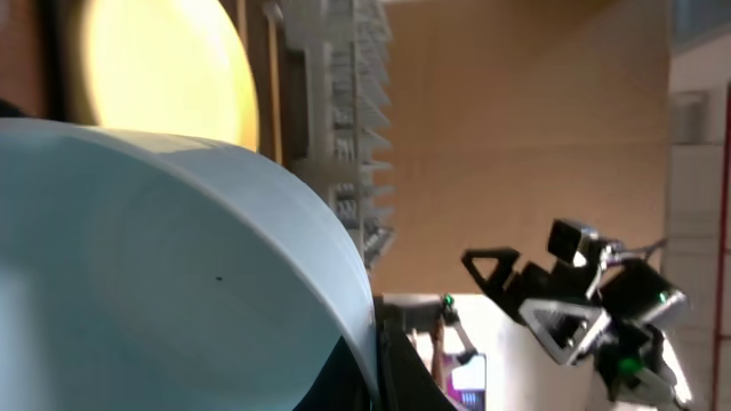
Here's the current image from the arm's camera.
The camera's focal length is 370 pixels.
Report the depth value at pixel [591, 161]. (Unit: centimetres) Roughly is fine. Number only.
94
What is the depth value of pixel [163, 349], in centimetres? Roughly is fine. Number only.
13
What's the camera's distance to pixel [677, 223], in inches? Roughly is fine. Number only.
88
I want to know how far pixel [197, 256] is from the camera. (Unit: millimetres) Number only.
116
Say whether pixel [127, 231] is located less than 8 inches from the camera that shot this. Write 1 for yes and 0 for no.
1
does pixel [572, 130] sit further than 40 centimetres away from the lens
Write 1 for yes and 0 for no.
1
